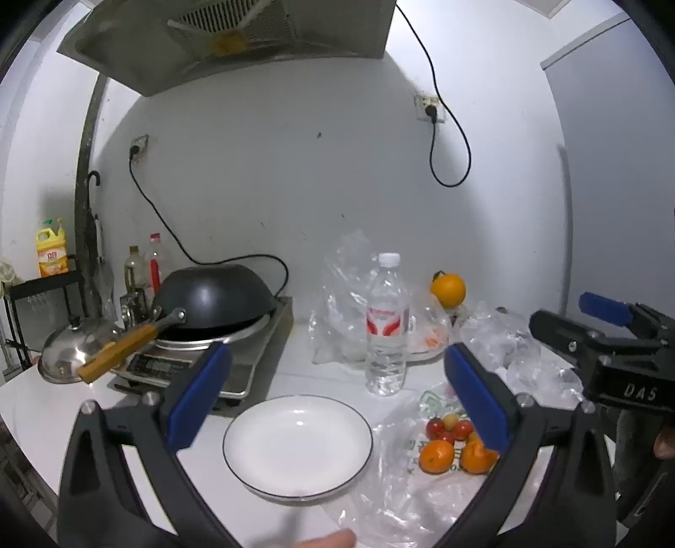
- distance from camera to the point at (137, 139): 0.654 meters.
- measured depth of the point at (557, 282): 0.699 meters.
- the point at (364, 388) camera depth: 0.410 meters.
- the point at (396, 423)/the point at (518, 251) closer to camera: The point at (396, 423).
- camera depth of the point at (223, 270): 0.515 meters.
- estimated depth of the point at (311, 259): 0.716 meters.
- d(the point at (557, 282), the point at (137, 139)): 1.646 meters.
